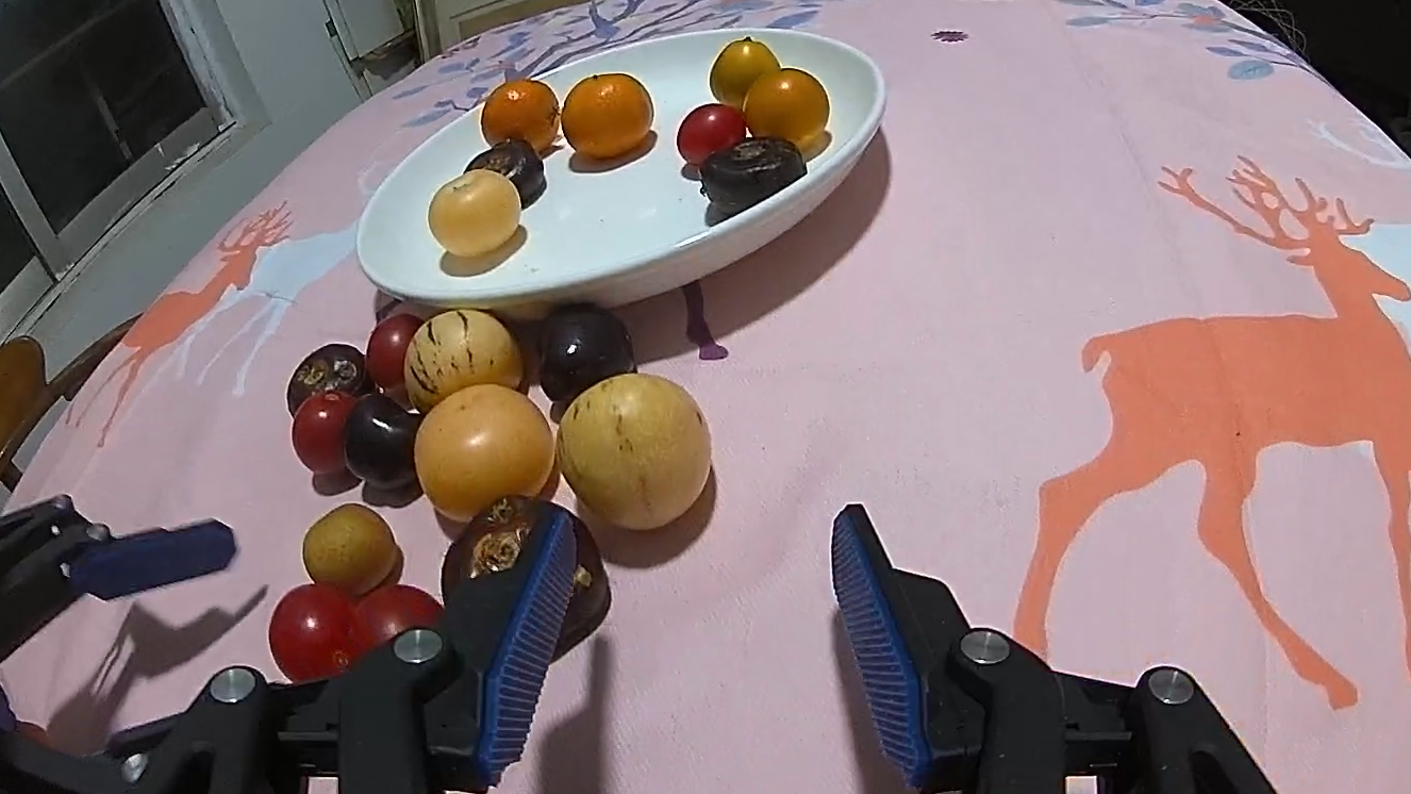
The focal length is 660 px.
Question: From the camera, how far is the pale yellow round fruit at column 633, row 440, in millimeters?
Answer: 150 millimeters.

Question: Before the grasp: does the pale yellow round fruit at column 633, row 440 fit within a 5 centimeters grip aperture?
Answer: Yes.

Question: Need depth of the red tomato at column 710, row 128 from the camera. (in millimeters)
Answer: 274 millimeters.

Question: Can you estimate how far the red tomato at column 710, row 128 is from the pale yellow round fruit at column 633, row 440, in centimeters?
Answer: 17.3 centimeters.

